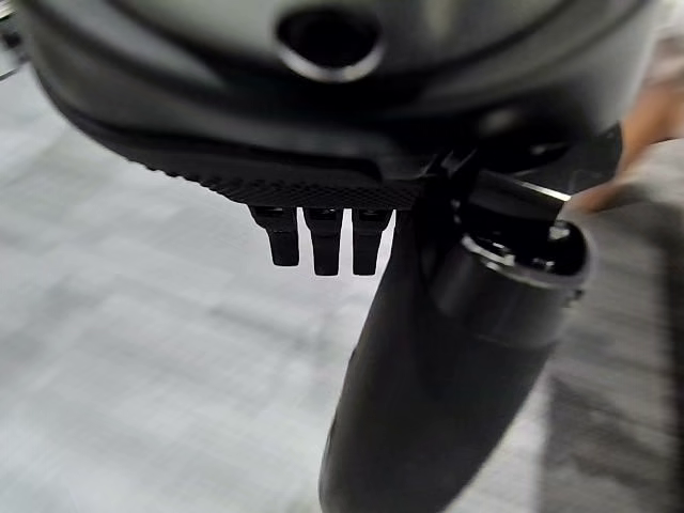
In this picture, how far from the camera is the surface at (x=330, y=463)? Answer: It's roughly 5.6 inches from the lens.
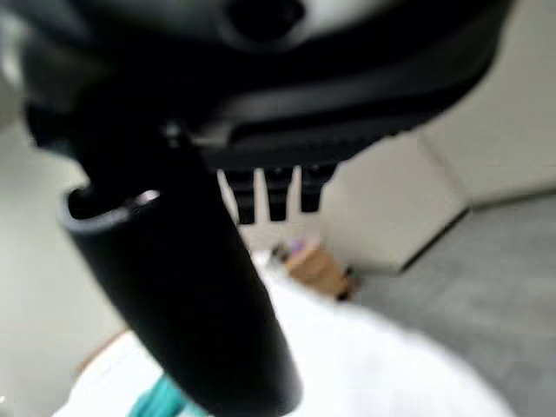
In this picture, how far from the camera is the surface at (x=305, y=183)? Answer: It's roughly 5.5 inches from the lens.
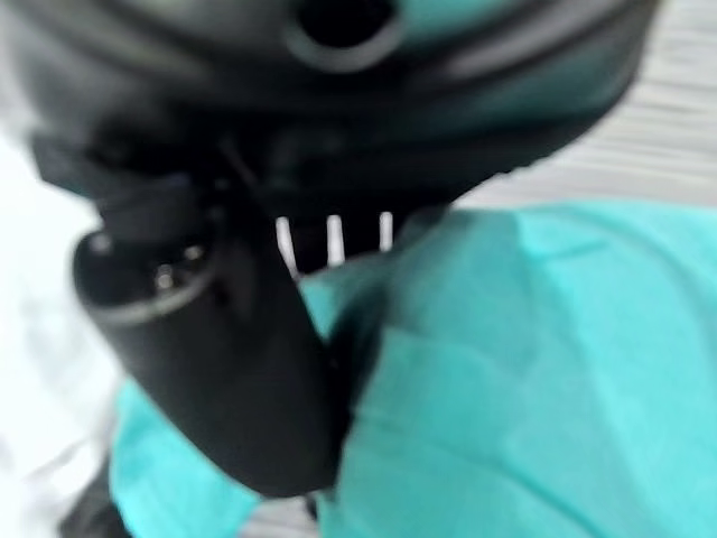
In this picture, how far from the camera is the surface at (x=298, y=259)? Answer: It's roughly 4.7 inches from the lens.
